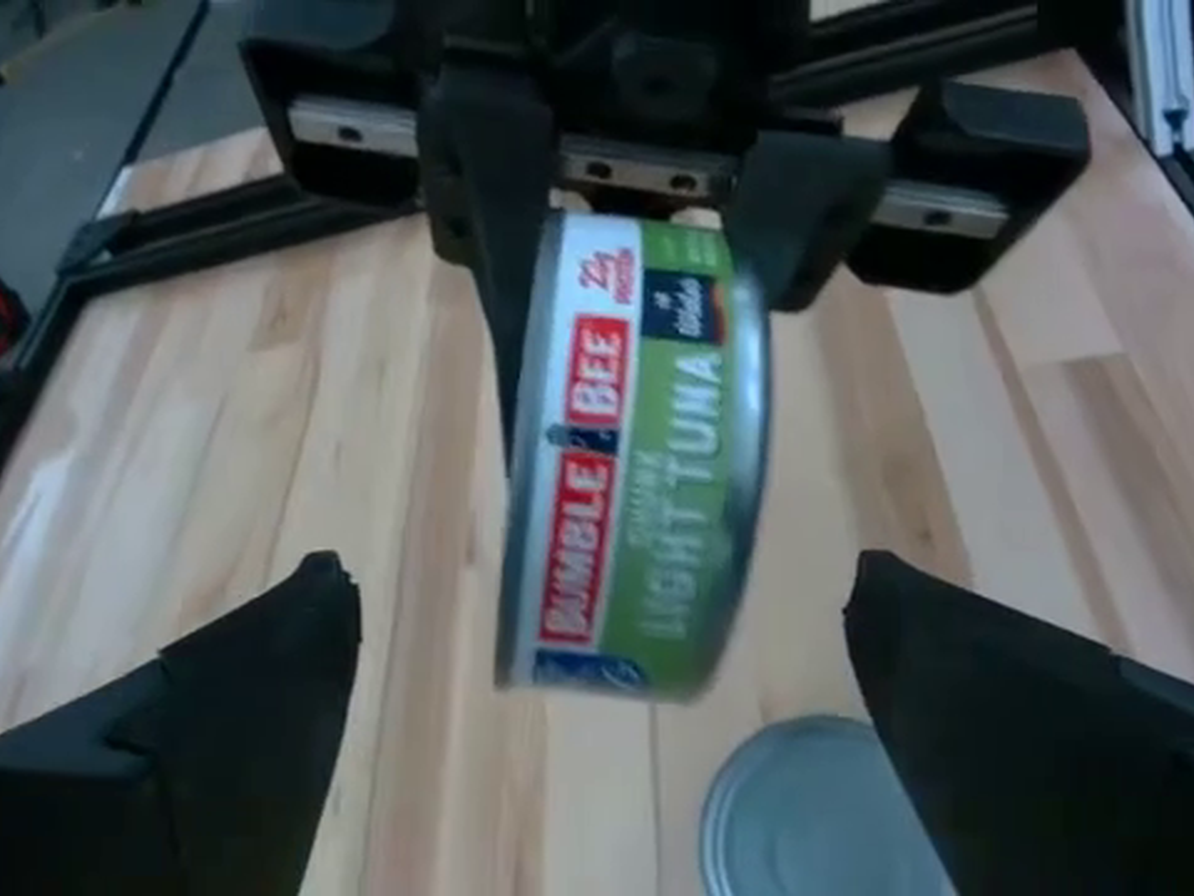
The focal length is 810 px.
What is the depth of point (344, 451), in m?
0.475
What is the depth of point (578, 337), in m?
0.122
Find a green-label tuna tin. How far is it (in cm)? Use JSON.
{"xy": [645, 382], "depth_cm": 11.8}
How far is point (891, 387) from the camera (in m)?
0.387
